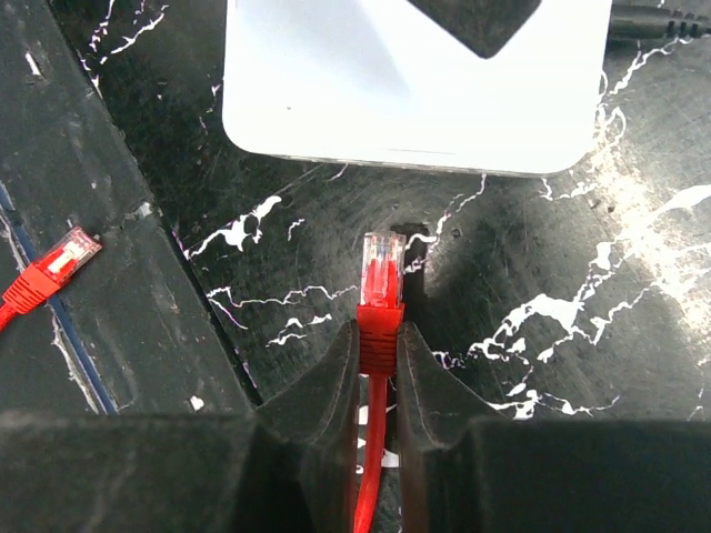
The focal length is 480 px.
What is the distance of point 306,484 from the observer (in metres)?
0.046

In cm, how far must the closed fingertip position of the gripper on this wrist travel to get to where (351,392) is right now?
6.0

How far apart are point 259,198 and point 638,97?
0.399 ft

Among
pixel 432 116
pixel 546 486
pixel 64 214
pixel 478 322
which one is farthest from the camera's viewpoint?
pixel 64 214

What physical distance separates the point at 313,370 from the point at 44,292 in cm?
15.4

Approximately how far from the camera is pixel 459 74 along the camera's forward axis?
4.82 inches

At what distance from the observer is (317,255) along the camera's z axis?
0.166 metres

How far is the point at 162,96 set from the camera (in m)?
0.178

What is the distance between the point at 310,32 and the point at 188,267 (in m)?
0.097

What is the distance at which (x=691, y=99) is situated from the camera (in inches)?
4.93

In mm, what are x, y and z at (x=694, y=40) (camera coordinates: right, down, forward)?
(91, -61, 123)

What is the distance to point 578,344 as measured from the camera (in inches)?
5.58

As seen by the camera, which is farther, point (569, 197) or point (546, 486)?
point (569, 197)

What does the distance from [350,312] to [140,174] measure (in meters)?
0.097

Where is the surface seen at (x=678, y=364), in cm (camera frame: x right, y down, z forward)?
(9.4, 2.9, 13.3)

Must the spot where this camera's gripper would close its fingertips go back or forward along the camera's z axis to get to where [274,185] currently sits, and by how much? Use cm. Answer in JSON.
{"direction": "forward", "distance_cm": 1.9}

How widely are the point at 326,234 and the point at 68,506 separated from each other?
0.136 meters

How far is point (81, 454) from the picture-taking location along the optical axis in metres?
0.033

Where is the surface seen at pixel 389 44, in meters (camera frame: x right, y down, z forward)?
(0.009, -0.058, 0.127)

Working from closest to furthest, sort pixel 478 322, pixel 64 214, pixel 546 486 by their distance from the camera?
pixel 546 486 → pixel 478 322 → pixel 64 214

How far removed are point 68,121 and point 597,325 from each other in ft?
0.681

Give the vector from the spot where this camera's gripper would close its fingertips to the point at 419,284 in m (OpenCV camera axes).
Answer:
(0.019, -0.013, 0.006)

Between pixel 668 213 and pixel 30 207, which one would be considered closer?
pixel 668 213

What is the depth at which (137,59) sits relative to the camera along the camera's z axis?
0.591 feet

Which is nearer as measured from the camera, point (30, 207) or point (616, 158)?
point (616, 158)

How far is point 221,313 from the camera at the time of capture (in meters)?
0.180

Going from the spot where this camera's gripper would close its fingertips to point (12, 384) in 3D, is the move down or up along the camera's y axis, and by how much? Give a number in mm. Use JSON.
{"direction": "down", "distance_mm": 33}
